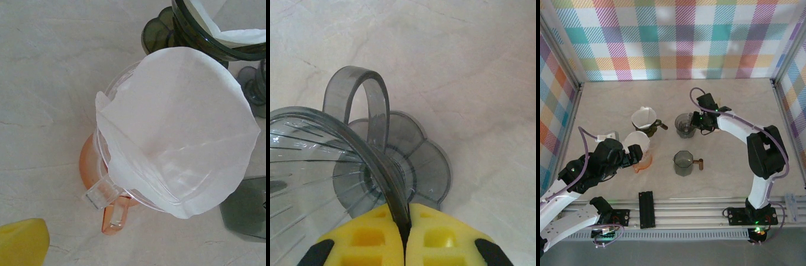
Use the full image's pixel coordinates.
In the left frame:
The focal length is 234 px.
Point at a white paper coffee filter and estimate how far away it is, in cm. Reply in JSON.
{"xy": [177, 131], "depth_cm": 18.2}
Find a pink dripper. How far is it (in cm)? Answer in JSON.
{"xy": [115, 216], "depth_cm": 23.2}
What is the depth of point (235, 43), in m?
0.159
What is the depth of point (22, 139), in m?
0.264
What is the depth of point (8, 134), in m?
0.260
